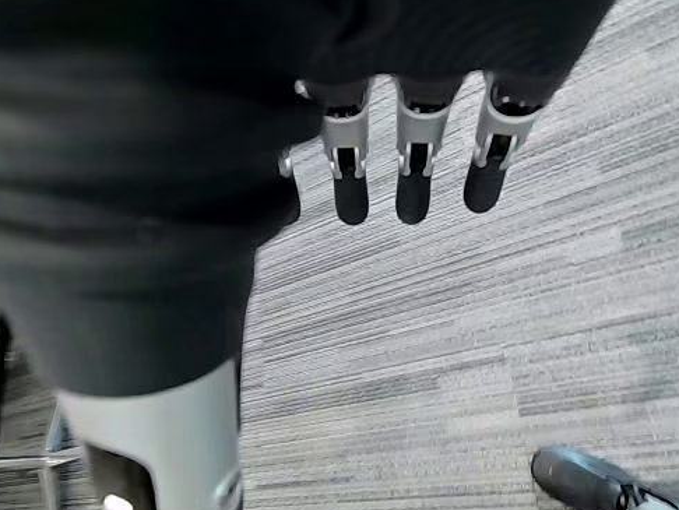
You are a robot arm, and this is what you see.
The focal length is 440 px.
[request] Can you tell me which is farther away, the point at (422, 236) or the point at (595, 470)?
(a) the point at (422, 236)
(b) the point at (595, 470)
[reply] a
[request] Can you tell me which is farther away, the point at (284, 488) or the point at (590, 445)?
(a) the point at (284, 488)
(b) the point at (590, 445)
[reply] a
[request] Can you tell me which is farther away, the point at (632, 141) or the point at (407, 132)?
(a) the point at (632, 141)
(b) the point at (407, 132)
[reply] a
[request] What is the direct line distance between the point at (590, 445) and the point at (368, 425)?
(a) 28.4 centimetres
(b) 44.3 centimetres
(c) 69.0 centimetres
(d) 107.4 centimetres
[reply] a
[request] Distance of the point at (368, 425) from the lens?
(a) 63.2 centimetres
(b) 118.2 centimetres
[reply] a
